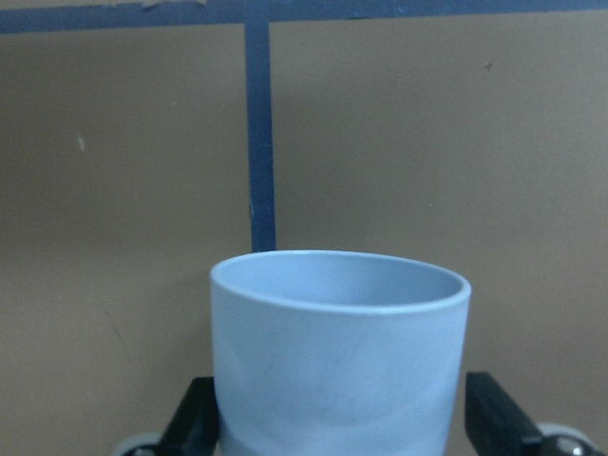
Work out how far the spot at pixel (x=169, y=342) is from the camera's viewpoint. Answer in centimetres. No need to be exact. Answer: 18 centimetres
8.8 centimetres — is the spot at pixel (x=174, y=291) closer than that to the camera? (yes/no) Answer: No
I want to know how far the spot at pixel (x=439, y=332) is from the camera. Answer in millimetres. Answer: 117 millimetres
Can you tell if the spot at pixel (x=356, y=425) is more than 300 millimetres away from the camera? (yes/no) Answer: No
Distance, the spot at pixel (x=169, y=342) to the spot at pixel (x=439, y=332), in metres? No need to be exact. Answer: 0.11 metres
